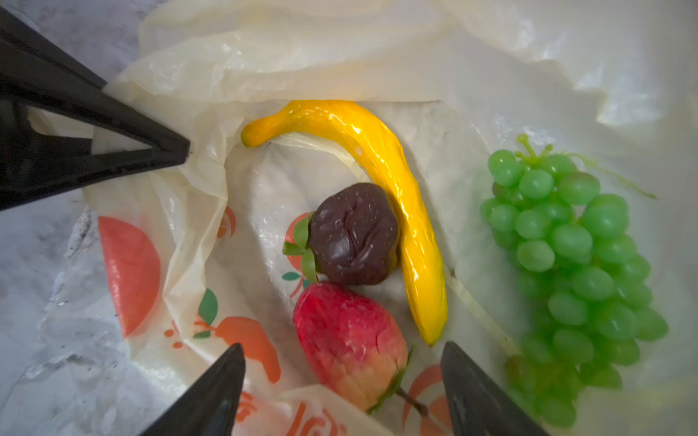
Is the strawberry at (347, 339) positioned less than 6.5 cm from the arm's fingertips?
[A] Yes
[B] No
A
